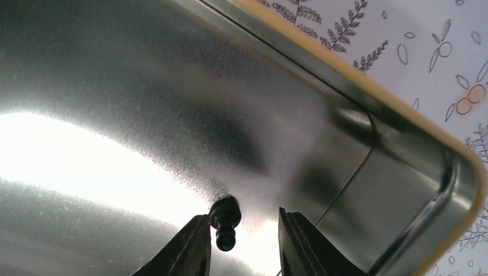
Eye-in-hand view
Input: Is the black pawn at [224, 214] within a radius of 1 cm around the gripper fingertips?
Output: No
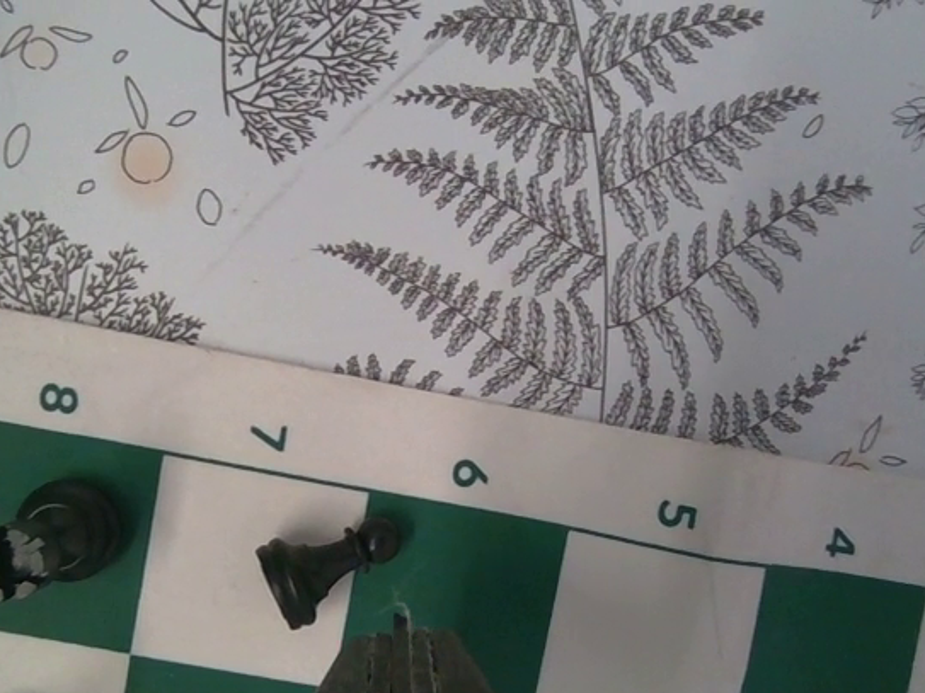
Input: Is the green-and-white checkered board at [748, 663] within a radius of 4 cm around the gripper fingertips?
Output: No
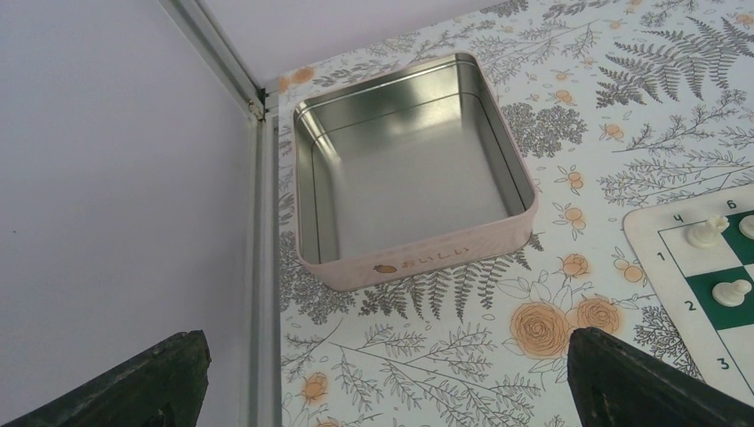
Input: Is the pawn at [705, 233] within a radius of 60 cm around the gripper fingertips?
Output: Yes
